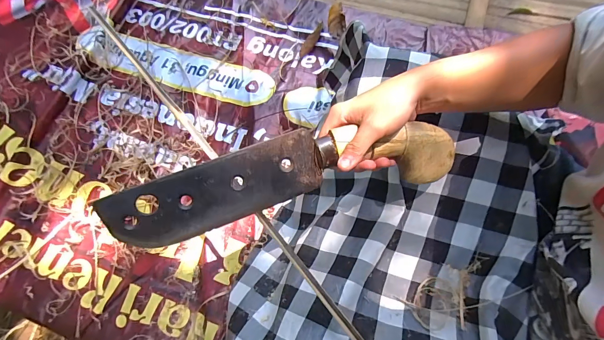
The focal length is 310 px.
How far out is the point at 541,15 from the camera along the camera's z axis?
0.706m

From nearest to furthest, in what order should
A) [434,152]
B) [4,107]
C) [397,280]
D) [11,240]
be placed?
1. [434,152]
2. [397,280]
3. [11,240]
4. [4,107]

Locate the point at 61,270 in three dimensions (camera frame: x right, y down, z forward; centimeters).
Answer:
(-45.7, 19.1, 59.0)

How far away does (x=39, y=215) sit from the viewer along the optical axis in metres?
0.619

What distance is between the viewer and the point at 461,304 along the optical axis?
37.4 centimetres

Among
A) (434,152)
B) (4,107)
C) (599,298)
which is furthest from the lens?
(4,107)

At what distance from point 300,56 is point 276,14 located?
16.1 centimetres

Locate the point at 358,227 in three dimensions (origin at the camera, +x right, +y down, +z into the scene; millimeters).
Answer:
(77, 78, 423)

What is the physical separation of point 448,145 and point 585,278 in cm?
17.2

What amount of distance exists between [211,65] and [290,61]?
0.187 m

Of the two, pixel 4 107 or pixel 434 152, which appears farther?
pixel 4 107

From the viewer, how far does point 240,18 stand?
2.565 ft

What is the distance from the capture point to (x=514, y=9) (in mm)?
718

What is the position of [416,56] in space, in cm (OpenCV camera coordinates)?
(16.5, -16.3, 44.6)

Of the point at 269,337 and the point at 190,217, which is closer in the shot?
the point at 190,217

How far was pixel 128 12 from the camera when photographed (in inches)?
31.91

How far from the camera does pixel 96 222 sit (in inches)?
24.13

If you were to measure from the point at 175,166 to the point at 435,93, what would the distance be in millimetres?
519

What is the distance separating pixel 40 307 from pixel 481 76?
2.619 feet

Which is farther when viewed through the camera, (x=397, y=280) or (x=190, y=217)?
(x=397, y=280)

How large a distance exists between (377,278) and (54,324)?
588 mm

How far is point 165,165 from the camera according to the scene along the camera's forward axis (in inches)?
25.35

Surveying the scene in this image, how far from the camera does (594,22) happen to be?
0.297m
